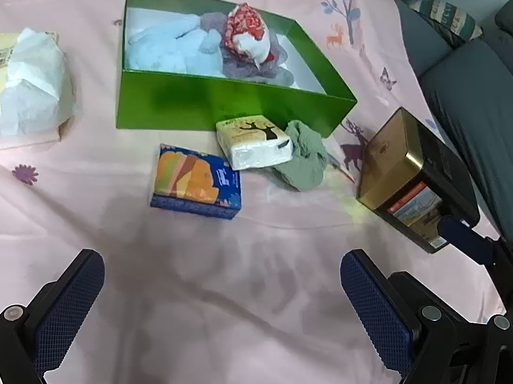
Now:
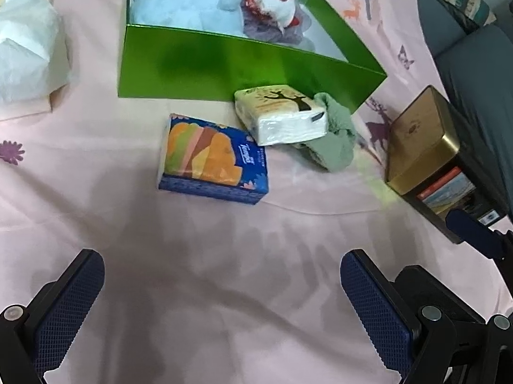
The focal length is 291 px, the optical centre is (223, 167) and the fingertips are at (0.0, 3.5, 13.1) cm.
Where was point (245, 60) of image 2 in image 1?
[225, 95]
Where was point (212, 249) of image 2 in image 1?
[196, 258]
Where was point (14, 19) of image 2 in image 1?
[27, 60]
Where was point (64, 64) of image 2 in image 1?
[70, 100]
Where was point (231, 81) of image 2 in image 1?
[213, 113]
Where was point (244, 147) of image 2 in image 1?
[221, 171]
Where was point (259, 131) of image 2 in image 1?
[232, 157]
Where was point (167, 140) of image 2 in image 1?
[157, 166]
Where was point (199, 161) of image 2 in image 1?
[182, 183]
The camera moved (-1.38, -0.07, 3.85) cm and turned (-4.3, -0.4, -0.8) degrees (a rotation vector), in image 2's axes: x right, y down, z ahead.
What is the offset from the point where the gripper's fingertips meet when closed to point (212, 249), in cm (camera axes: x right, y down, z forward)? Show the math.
In image 1: (196, 258)
Lens distortion: too large to triangulate
Depth by eye: about 17.9 cm
Right of the camera: about -0.7 cm
Down from the camera: about 5.2 cm
Offset = (right, down, depth) - fingertips = (-0.7, 5.2, 17.9) - (0.0, 3.5, 13.1) = (-0.7, 1.7, 4.8) cm
Between the fingers? no
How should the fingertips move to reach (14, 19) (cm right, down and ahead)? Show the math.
In image 1: (27, 60)
Lens distortion: too large to triangulate
Depth by eye: about 14.9 cm
Right of the camera: about -15.2 cm
Down from the camera: about -10.8 cm
Offset = (right, down, depth) - fingertips = (-15.2, -10.8, 14.9) - (0.0, 3.5, 13.1) = (-15.2, -14.3, 1.8) cm
Between the fingers? no
